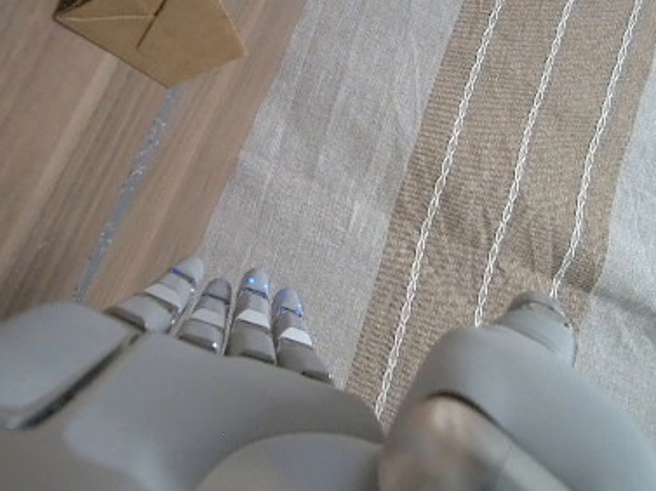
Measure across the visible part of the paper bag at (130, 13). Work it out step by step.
Real size: about 8.1 cm
Edge pixels: (58, 13), (227, 13)
Apparent size = 227 - 58 = 169 px
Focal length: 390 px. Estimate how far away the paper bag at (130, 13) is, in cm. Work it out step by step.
Depth = focal length * real size / apparent size = 390 * 8.1 / 169 = 18.7 cm
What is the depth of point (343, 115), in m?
0.571
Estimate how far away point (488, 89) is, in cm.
59.5
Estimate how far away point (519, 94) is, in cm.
60.0
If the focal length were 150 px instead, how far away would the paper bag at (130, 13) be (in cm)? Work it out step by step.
Depth = focal length * real size / apparent size = 150 * 8.1 / 169 = 7.2 cm
